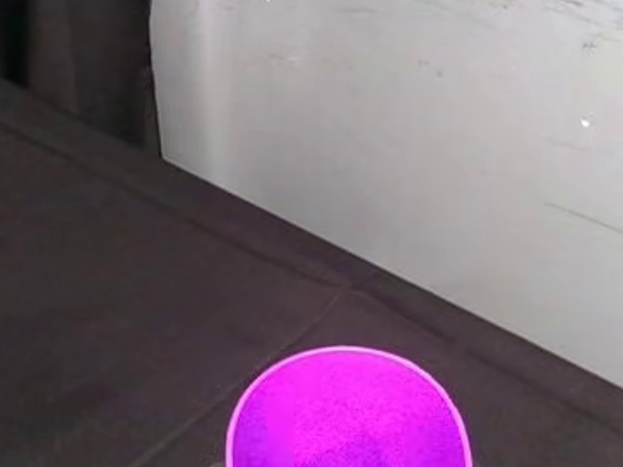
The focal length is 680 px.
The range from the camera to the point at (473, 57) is 0.662 meters.
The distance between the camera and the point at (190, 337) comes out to 0.419 meters.
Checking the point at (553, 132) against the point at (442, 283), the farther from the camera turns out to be the point at (442, 283).
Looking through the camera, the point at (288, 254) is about 0.497 meters away.
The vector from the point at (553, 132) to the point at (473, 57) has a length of 0.106 meters.
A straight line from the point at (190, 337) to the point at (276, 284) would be 0.075 meters long.
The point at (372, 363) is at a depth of 0.170 meters.
